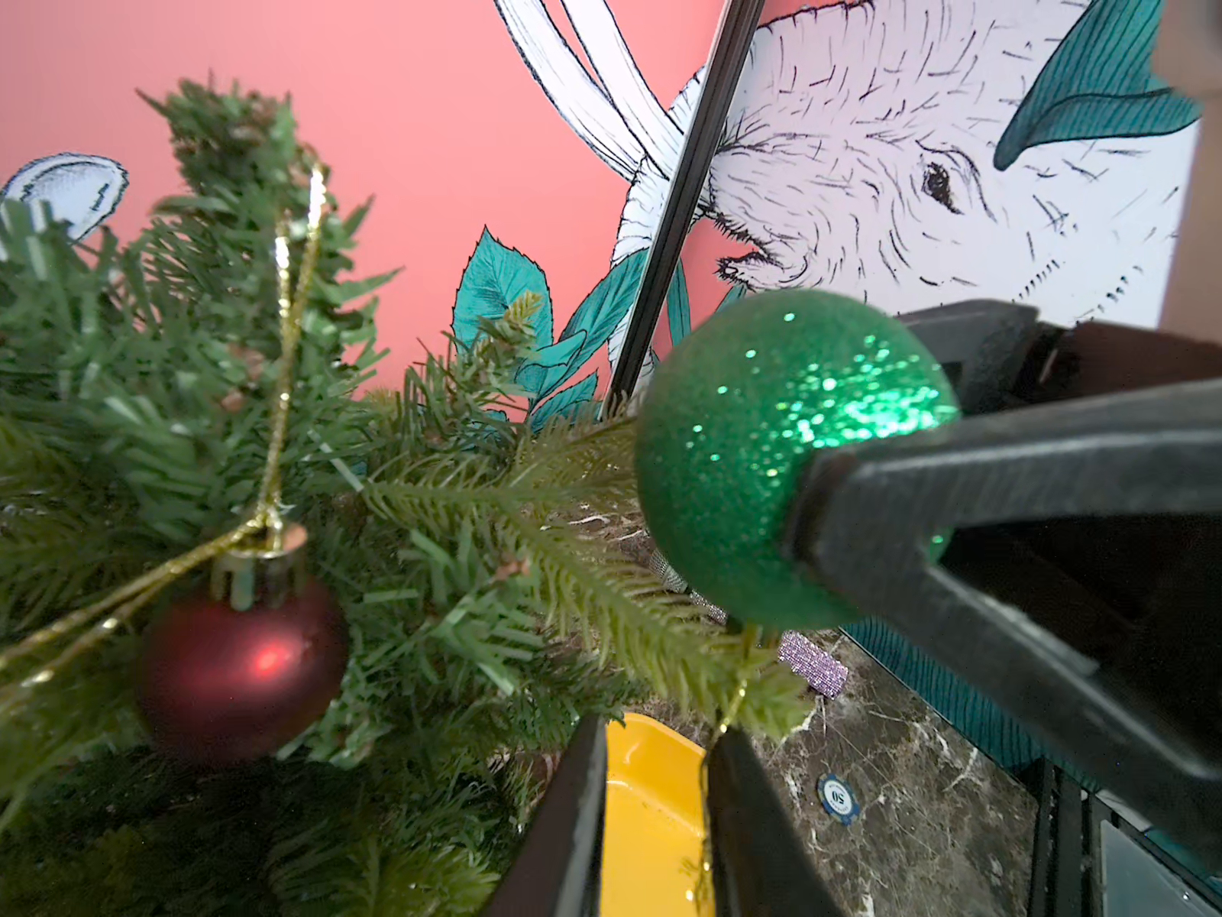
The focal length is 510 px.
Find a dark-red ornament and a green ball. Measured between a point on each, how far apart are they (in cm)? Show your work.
Dark-red ornament: pixel (242, 670), depth ~ 7.5 cm
Green ball: pixel (797, 374), depth ~ 6.7 cm
Offset in the image plane ~ 8.8 cm
Depth offset = 7.5 - 6.7 = 0.8 cm
Distance = sqrt(offset in the image plane**2 + depth offset**2) = sqrt(8.8**2 + 0.8**2) = 8.8 cm
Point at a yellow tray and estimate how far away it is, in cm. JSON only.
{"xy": [654, 797], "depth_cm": 39.5}
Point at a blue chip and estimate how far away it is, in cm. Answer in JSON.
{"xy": [838, 800], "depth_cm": 46.1}
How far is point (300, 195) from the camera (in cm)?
7.1
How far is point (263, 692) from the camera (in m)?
0.076
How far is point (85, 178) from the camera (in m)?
0.348
